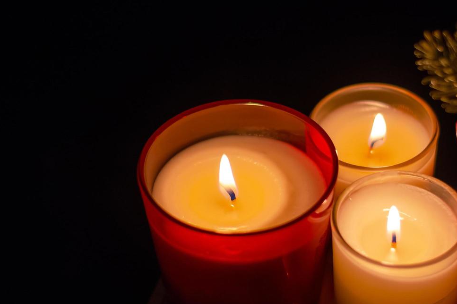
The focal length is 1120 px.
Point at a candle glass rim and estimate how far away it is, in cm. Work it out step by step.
Pixel: (239, 101)
Opposite edges: (137, 167), (337, 164)
Apparent span = √((337 − 137)² + (167 − 164)²) = 200 px
Real span ≈ 8.6 cm
Distance from the camera = focal length × real span ÷ apparent span = 1120 × 8.6 ÷ 200 = 48.2 cm
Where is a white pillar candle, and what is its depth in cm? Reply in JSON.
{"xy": [398, 257], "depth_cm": 49.6}
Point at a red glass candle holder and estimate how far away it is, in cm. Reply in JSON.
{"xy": [240, 257], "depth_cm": 46.8}
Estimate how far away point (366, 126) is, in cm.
56.5
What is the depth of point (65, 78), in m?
0.62
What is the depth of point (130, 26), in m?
0.63
